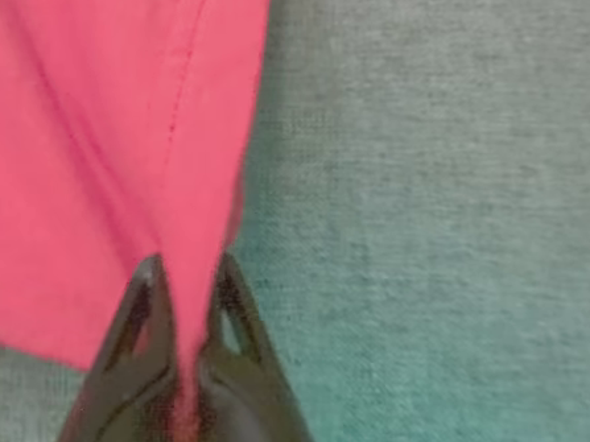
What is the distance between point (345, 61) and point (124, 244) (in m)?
0.08

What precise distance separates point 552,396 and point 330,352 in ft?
0.14

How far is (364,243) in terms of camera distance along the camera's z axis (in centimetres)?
15.2

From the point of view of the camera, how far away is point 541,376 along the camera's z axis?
146 mm

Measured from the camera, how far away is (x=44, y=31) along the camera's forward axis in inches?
5.89

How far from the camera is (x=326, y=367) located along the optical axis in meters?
0.14

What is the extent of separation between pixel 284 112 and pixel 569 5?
0.08 meters

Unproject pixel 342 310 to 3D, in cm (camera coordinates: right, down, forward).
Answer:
(1.0, 1.9, 14.6)

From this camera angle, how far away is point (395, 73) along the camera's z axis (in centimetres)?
16.7

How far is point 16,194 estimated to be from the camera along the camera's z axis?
0.436 feet

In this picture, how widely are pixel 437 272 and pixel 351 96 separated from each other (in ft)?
0.15

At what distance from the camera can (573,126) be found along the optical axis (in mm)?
166

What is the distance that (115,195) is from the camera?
13.0 cm

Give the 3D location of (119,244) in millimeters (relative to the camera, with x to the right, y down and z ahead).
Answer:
(-34, 5, 125)

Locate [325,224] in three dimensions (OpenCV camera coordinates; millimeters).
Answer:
(6, 1, 152)

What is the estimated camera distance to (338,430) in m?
0.14

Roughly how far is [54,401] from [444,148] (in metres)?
0.10

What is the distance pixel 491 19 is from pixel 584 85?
0.089 feet
